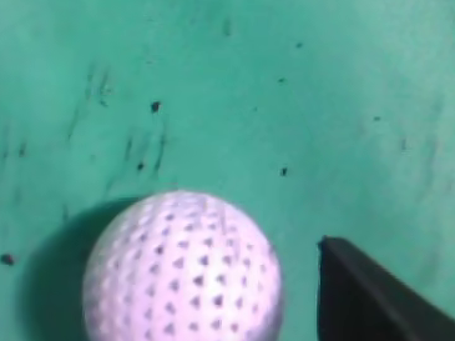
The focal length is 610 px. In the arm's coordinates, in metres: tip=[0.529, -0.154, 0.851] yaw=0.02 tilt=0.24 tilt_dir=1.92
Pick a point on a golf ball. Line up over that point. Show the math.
Golf ball: at (182, 297)
Where the gripper would land: (136, 221)
Error right in the picture ≈ 0.010 m
Error up in the picture ≈ -0.010 m
Picture right, in the arm's axes = (cos(yaw), sin(yaw)) = (cos(0.02), sin(0.02)) = (1.000, 0.020)
Picture up, in the arm's axes = (-sin(yaw), cos(yaw)) = (-0.020, 1.000)
Move = error right × picture right + error up × picture up = 0.010 × (1.000, 0.020) + (-0.010) × (-0.020, 1.000) = (0.010, -0.010) m
Goal = tip + move = (0.529, -0.154) + (0.010, -0.010) = (0.539, -0.164) m
Distance to move = √(0.010² + (-0.010)²) = 0.014 m
Lined up already (within 0.02 m)? 0.014 < 0.02, so yes
